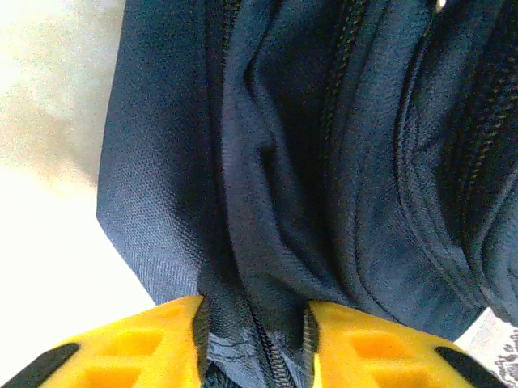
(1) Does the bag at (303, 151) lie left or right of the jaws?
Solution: right
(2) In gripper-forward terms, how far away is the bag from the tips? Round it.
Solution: roughly 3 centimetres
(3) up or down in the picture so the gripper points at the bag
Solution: up
